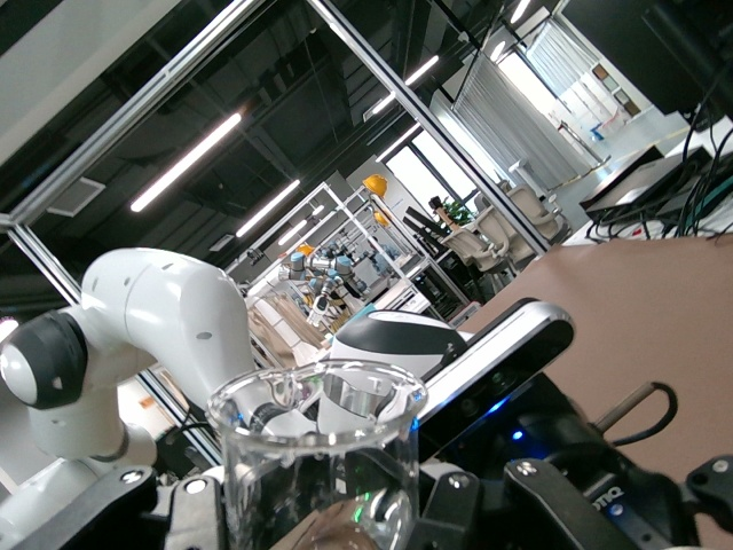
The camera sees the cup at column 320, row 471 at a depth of 0.09 m.
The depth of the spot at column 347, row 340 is 0.34 m.
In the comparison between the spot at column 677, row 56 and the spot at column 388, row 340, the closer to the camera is the spot at column 388, row 340.
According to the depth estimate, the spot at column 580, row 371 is 0.62 m from the camera.
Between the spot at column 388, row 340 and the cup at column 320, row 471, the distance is 0.23 m.
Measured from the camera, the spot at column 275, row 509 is 0.09 m away.
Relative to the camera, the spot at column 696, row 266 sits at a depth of 0.62 m.
